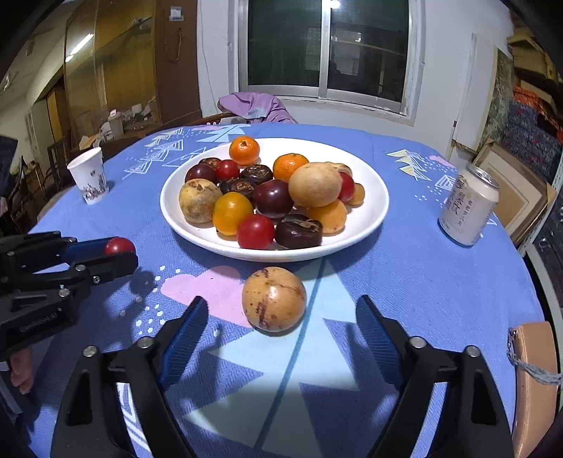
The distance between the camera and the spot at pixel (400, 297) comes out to 16.0 centimeters.
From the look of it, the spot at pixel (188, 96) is 105.6 centimeters from the camera.
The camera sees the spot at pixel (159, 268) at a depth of 17.8 centimeters.
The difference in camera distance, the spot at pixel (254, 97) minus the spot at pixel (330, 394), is 81.4 centimeters.
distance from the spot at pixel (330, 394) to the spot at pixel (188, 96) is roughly 151.8 centimeters
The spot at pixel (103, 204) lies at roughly 26.3 centimeters from the camera.
